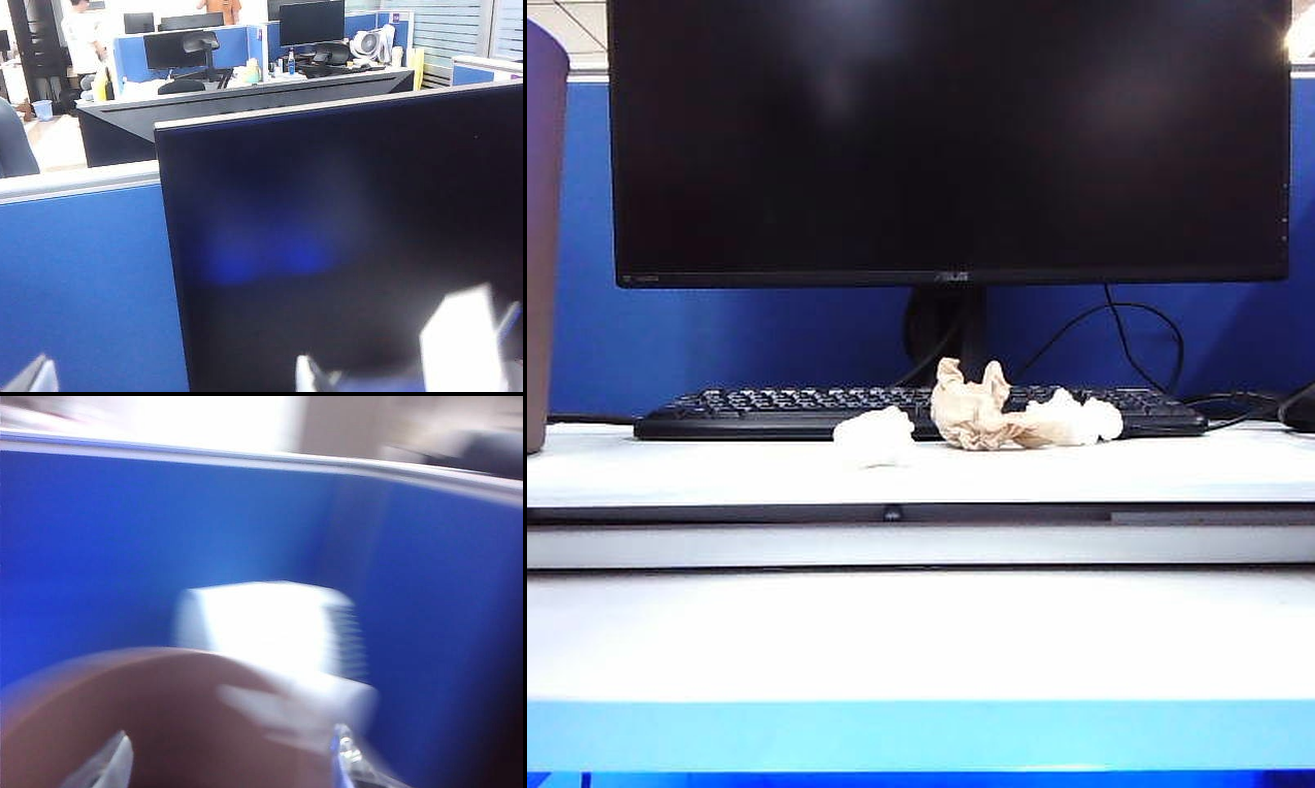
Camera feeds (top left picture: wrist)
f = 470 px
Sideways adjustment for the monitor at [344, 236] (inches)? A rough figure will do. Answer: Right 6 in.
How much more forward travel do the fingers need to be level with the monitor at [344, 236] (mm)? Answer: About 345 mm.
